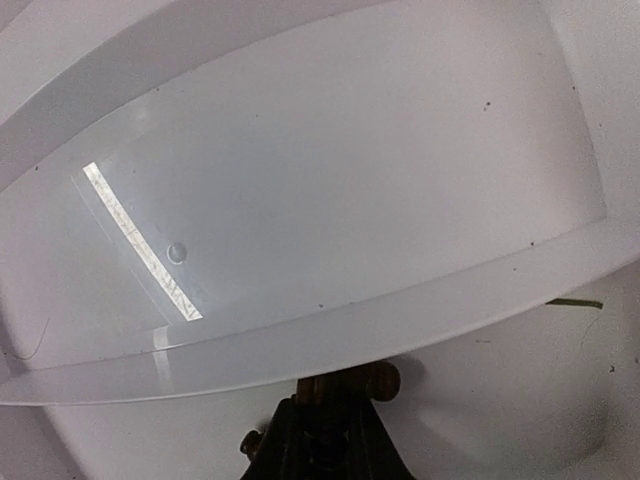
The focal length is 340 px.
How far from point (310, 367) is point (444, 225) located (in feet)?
0.16

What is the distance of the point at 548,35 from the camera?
7.4 cm

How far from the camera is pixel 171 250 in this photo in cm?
9.3

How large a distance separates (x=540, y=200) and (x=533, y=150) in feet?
0.05

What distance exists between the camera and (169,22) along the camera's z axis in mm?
84

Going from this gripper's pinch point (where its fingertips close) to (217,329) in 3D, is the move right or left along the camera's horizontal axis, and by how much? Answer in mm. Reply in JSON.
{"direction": "left", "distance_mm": 32}

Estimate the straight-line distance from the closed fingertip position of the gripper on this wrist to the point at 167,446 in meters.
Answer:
0.07

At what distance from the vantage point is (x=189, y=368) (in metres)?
0.09

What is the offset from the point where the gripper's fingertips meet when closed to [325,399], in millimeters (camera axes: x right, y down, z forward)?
(0, -11, -14)

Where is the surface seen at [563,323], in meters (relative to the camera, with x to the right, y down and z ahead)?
(0.075, 0.027, 0.085)

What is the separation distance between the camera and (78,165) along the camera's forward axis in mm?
93

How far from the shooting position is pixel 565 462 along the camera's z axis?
0.09 metres

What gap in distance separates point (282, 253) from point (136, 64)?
76 millimetres

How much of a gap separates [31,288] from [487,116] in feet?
0.56

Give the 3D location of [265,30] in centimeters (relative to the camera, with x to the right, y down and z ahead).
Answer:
(-1.6, -5.8, 8.3)

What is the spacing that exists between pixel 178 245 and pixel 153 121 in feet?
0.12

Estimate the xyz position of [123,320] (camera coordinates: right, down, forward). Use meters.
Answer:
(-0.066, 0.028, 0.099)

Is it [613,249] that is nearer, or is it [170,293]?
[613,249]

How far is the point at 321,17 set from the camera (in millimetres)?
81

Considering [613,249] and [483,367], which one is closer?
[613,249]

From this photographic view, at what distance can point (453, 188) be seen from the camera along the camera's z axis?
8.4 cm

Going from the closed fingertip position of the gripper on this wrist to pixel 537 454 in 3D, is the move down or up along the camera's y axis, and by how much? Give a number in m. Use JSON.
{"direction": "down", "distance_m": 0.029}

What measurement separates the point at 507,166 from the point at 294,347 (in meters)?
0.07

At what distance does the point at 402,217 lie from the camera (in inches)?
3.39
